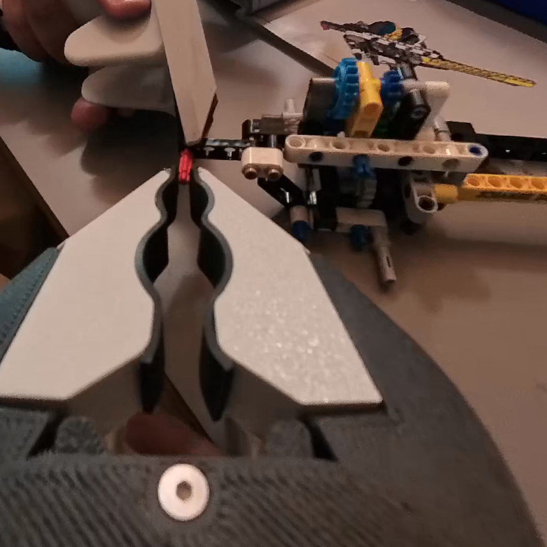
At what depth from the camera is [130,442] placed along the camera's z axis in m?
0.138

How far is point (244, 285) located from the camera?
0.087m

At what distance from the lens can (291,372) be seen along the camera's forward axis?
0.074 metres

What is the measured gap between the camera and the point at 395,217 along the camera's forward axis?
0.182 metres

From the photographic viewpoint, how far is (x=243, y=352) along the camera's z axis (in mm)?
75

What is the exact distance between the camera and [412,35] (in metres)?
0.266

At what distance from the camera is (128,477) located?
2.09 inches
